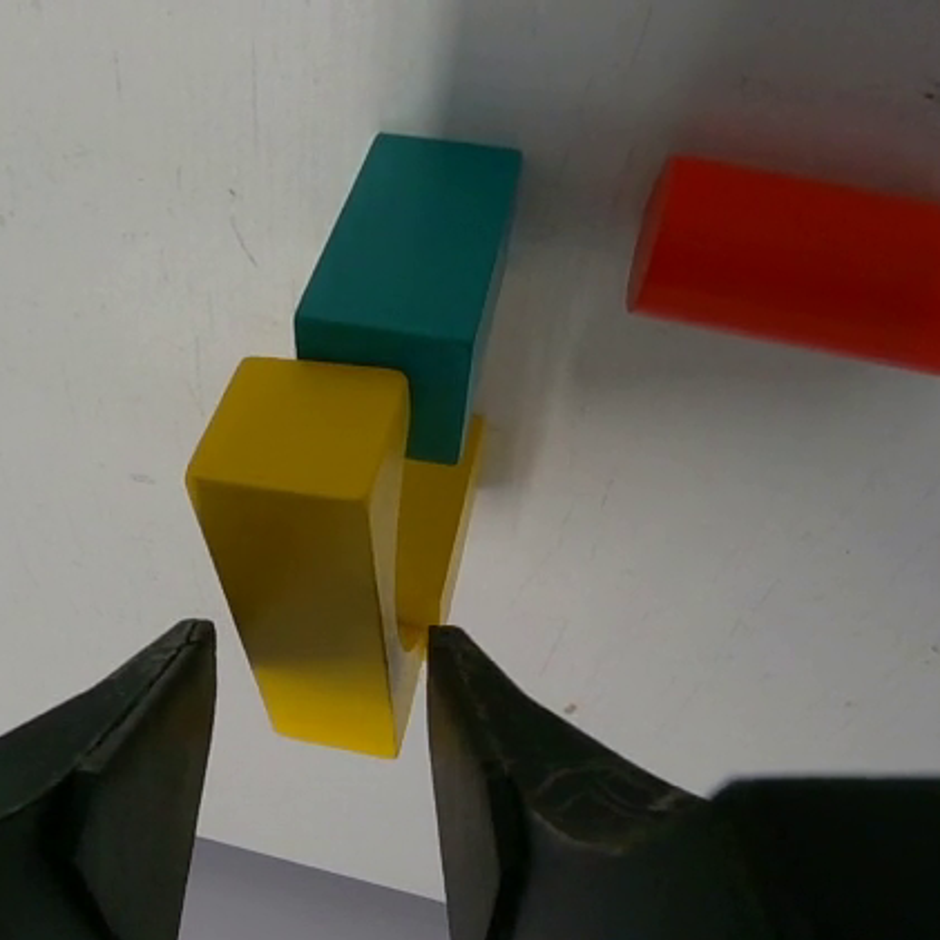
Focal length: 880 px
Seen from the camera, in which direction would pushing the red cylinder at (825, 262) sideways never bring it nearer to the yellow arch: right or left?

right

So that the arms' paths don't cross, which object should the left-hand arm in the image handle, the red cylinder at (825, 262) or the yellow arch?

the yellow arch

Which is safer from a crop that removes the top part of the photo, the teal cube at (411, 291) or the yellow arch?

the yellow arch

